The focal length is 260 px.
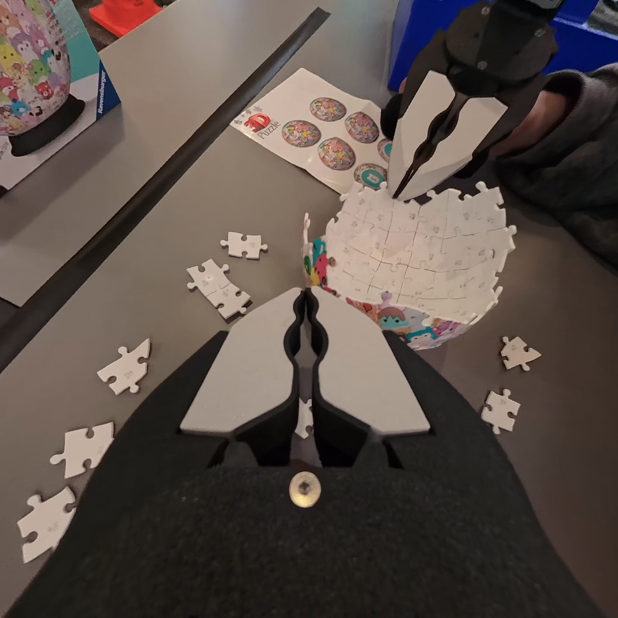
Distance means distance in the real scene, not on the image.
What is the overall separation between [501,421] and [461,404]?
0.207 m

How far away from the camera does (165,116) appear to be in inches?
11.20

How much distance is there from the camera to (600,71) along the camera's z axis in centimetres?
24.3

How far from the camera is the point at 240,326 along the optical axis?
0.097 m

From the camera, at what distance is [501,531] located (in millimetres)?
46

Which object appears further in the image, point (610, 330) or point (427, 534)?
point (610, 330)

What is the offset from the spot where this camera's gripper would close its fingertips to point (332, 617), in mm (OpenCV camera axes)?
(5, 52, -107)

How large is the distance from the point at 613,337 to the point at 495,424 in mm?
177

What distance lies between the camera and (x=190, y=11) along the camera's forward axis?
35.2cm

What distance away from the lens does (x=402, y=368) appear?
0.080 metres

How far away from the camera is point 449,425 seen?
64 mm

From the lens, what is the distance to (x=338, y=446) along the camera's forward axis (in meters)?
0.073

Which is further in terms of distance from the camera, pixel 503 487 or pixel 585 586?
pixel 585 586

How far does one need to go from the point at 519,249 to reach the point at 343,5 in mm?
467

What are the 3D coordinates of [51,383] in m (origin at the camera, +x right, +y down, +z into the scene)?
(-0.185, 0.054, 0.186)

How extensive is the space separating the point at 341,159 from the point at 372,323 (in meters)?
0.267

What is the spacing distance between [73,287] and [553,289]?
45.7 cm

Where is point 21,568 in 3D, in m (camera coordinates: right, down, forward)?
(-0.169, 0.153, 0.153)

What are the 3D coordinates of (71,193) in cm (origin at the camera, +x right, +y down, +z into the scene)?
(-21.8, -10.6, 23.8)

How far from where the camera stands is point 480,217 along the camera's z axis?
0.572ft

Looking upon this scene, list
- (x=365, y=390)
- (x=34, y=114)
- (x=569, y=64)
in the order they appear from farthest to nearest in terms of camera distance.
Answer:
1. (x=569, y=64)
2. (x=34, y=114)
3. (x=365, y=390)

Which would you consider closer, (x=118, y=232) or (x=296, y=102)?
(x=118, y=232)

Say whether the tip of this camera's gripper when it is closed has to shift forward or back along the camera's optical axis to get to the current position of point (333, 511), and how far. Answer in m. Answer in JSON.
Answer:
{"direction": "back", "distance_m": 0.097}

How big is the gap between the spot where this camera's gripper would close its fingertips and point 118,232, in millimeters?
200

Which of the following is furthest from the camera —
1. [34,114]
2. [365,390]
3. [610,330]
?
[610,330]

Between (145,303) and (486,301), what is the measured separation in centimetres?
25.1

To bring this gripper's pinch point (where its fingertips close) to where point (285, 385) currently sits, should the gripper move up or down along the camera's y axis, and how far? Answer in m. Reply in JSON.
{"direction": "down", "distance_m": 0.032}
